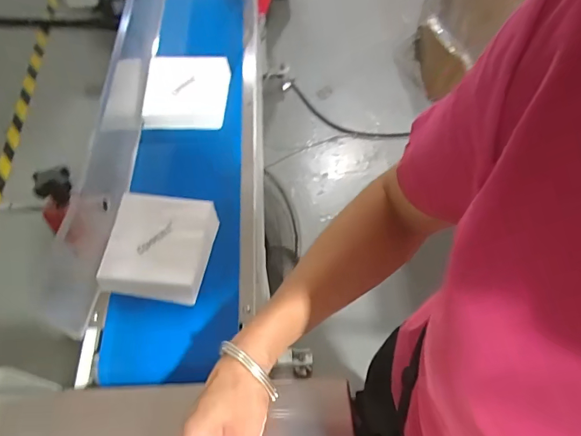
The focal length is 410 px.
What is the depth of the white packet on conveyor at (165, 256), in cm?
50.2
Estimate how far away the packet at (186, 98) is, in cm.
62.6
